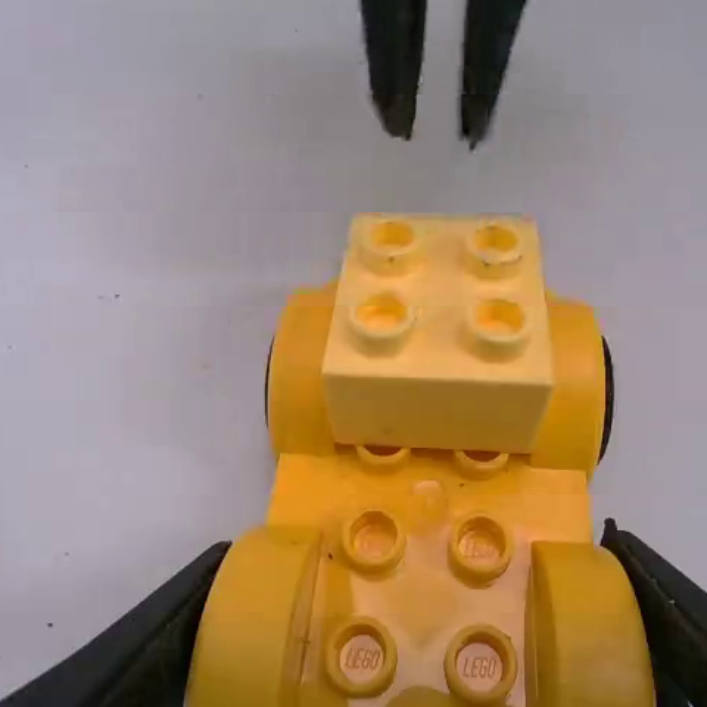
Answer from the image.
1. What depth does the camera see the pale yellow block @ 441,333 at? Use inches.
It's 3 in away.
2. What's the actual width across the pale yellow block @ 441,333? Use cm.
3 cm
